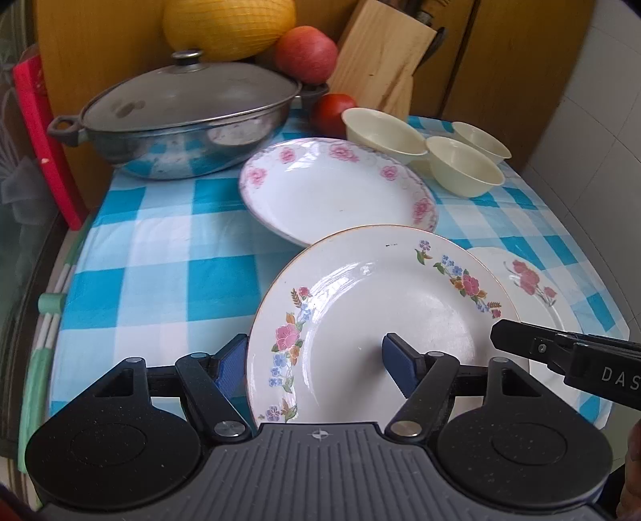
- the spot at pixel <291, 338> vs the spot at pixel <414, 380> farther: the spot at pixel <291, 338>
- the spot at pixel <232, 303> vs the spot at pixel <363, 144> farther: the spot at pixel <363, 144>
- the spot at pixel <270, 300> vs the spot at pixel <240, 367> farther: the spot at pixel <270, 300>
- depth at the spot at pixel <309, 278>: 16.3 cm
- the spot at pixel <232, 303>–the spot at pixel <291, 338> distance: 7.4 cm
